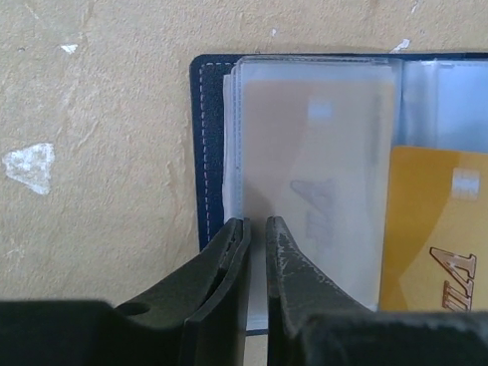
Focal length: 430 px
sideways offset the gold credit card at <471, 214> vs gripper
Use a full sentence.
For the fingers to line up with the gold credit card at <471, 214>, the hand should shift 7.1 centimeters right.
